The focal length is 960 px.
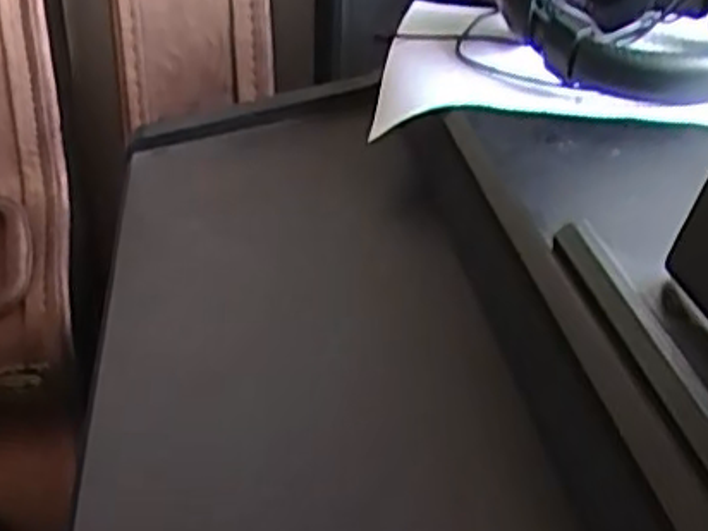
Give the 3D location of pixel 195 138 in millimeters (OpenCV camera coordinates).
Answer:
(-119, -95, 720)

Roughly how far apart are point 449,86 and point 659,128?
0.434ft

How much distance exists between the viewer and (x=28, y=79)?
1010 mm

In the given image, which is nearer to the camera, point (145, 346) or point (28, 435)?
point (145, 346)

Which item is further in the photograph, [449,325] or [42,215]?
[42,215]

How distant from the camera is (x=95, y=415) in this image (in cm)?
76.1

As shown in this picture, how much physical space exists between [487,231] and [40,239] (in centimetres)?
58.4

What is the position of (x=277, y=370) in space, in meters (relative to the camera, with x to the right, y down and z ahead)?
(-0.055, 0.075, 0.693)

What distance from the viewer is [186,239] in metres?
0.601

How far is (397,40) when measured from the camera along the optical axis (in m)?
0.683

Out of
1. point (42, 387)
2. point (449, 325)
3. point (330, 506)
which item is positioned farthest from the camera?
point (42, 387)

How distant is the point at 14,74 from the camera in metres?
1.006

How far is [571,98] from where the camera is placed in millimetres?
567

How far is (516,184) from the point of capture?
0.471 m

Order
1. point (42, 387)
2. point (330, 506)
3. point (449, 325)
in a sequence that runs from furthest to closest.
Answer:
1. point (42, 387)
2. point (330, 506)
3. point (449, 325)

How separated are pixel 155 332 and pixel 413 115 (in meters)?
0.236

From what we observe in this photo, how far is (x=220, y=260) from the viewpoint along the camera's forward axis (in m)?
0.608

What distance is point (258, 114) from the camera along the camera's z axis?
2.400ft

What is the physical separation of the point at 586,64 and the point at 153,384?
14.94 inches

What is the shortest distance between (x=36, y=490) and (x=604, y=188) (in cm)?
74.4

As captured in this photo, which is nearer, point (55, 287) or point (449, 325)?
point (449, 325)

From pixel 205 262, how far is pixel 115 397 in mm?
178

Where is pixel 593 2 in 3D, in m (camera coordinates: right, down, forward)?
(0.174, -0.190, 0.683)
